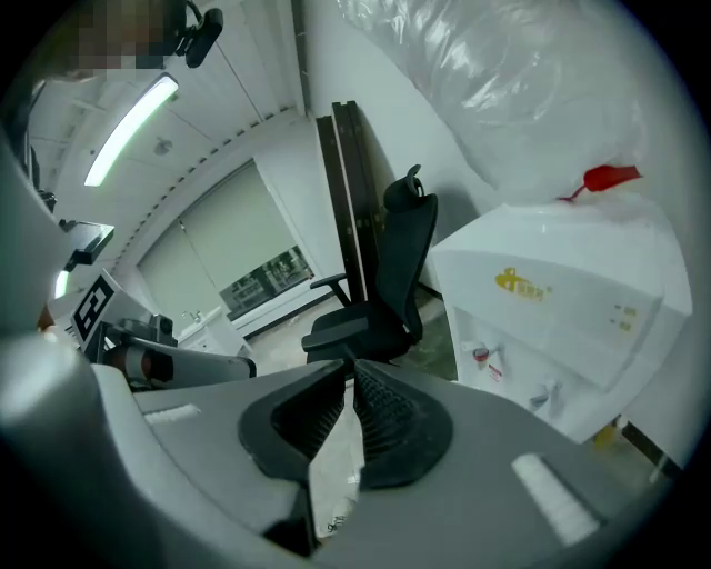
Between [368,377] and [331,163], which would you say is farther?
[331,163]

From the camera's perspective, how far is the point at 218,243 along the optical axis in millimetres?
2201

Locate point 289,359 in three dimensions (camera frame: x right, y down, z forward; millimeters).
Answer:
(-692, 872, 1672)

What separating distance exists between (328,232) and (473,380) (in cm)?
222.6

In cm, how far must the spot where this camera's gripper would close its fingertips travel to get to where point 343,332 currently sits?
41.7

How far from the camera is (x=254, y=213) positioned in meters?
2.18

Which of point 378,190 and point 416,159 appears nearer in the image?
point 416,159

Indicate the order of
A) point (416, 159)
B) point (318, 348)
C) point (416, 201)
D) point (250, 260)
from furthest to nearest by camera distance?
point (250, 260) → point (416, 159) → point (416, 201) → point (318, 348)

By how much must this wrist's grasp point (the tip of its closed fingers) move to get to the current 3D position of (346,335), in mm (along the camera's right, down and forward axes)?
(-14, 116, 393)

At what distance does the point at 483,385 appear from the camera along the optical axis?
0.28 metres

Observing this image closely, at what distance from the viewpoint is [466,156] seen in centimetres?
47.6

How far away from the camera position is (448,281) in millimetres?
239

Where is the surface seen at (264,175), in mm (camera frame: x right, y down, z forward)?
(-1205, -1439, 1937)

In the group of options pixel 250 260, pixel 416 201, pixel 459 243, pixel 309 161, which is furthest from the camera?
pixel 250 260

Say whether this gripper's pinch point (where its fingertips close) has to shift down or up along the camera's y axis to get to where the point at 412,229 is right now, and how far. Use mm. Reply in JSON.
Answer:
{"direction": "up", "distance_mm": 257}

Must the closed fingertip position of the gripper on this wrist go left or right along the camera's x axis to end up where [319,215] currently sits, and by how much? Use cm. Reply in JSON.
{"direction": "left", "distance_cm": 44.7}

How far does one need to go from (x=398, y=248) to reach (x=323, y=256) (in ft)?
5.62

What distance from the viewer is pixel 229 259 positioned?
2.31m

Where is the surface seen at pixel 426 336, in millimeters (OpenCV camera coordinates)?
(508, 391, 1079)

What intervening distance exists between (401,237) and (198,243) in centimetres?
309.3

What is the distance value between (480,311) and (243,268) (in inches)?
114.59

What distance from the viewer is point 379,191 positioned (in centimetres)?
110.8

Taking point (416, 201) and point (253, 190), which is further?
point (253, 190)

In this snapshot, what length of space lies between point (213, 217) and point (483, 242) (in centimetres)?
313.1

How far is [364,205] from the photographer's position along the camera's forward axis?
41.36 inches

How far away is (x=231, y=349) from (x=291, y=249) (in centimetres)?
159.9

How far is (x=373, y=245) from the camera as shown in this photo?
1140 mm
